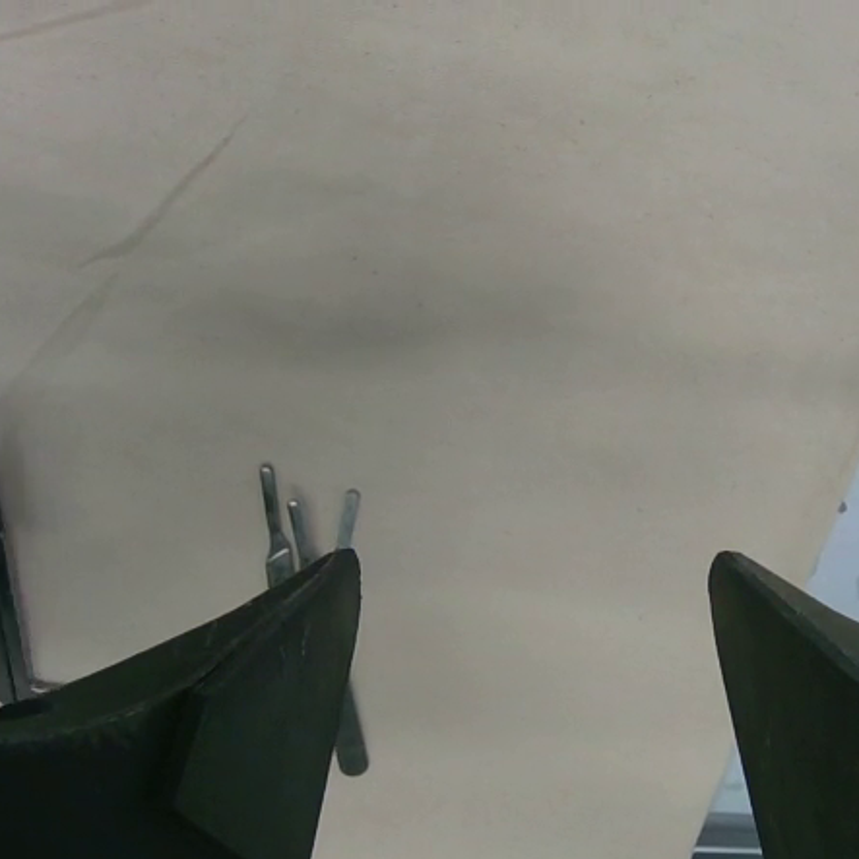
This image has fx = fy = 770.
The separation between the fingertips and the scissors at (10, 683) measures 0.23 metres.
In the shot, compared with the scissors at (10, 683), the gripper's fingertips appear higher.
